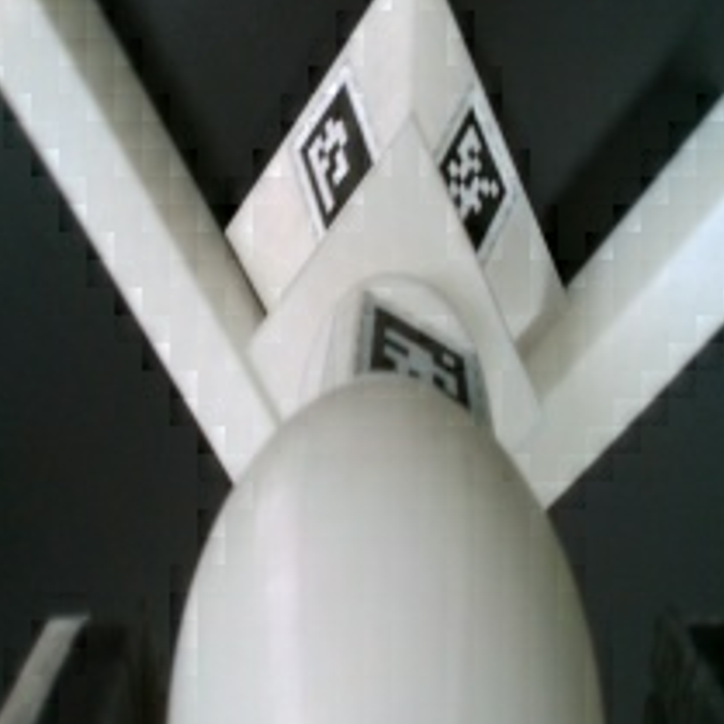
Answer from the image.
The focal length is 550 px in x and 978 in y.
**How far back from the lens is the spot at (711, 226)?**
~0.16 m

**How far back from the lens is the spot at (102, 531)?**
~0.24 m

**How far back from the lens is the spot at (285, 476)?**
~0.07 m

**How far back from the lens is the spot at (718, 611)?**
~0.23 m

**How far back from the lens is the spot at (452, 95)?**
~0.17 m

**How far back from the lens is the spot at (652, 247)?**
~0.17 m

